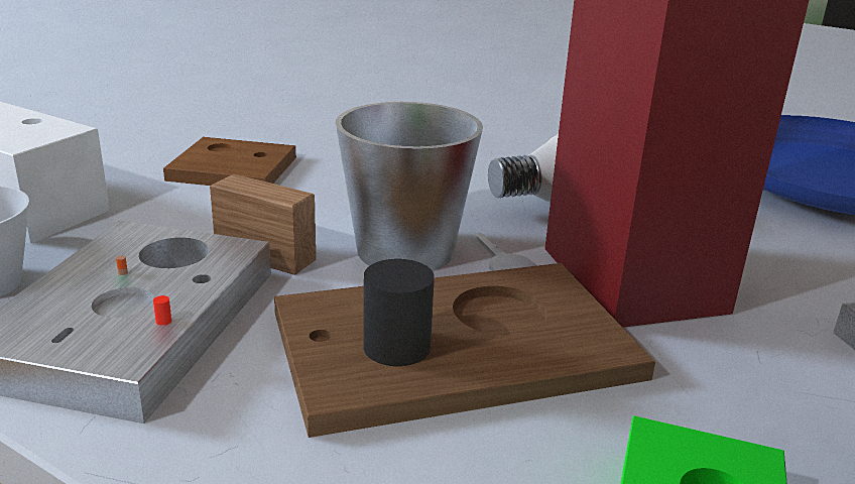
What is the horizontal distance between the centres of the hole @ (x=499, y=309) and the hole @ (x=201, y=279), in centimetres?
14.6
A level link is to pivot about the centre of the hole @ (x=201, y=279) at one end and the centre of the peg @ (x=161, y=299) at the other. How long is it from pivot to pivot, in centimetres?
4.0
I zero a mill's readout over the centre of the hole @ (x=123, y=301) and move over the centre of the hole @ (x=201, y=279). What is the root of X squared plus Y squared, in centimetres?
3.8
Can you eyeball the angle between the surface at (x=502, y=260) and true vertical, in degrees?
90
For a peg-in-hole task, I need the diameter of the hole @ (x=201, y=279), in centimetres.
0.9
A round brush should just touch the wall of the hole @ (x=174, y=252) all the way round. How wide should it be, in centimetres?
3.5
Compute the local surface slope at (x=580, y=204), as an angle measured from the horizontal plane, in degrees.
90
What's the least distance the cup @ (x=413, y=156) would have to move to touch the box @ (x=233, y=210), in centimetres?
1.8
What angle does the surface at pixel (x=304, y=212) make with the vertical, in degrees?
0
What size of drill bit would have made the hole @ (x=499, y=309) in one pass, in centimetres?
4.6
